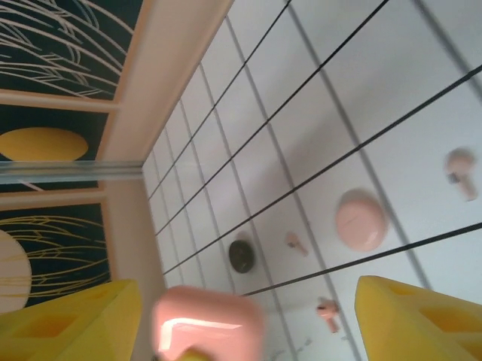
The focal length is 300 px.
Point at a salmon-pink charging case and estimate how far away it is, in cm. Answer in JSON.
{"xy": [362, 226], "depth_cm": 26.7}
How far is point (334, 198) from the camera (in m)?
0.31
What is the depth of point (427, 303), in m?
0.07
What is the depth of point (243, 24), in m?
0.42
